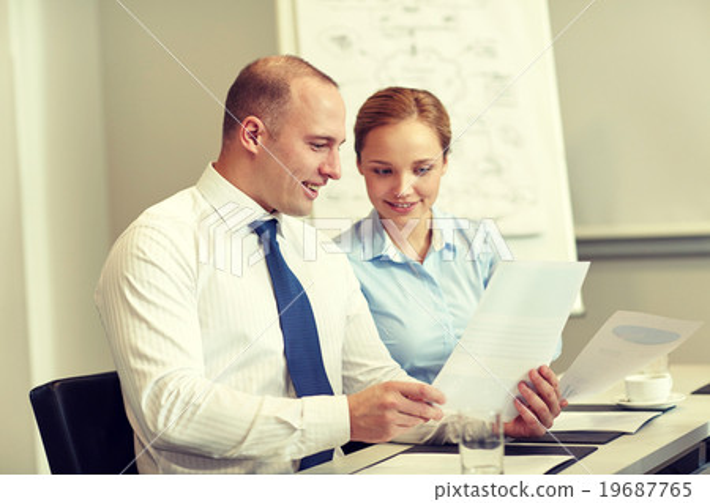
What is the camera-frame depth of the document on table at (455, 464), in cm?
201.9
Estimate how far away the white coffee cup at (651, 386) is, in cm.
235.4
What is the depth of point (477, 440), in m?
1.920
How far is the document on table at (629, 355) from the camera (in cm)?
218.6
